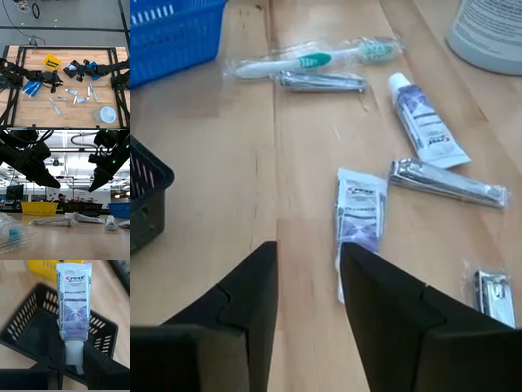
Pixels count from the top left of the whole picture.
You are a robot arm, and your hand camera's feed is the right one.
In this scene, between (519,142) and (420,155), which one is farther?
(519,142)

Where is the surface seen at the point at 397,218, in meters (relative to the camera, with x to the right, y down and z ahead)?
(0.047, 0.015, 0.245)

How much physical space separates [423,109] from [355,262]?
0.232 meters

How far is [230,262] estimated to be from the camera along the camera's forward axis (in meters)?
0.207

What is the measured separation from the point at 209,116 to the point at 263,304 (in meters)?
0.248

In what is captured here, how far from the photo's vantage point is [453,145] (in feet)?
0.925

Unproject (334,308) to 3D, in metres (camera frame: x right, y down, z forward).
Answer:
(0.004, 0.063, 0.199)

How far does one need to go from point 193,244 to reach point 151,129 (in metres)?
0.118

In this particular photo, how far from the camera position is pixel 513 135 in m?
0.315

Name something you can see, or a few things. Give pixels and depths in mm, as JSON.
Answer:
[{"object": "black bin", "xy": [136, 180], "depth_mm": 203}]

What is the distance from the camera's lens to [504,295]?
8.11 inches

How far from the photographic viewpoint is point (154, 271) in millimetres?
196

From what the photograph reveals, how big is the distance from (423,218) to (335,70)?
0.593ft

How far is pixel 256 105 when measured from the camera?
303 millimetres

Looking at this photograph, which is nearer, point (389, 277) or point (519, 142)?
point (389, 277)

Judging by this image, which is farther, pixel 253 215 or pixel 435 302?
pixel 253 215

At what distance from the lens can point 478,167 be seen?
285mm

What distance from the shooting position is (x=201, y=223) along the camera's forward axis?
0.221 meters
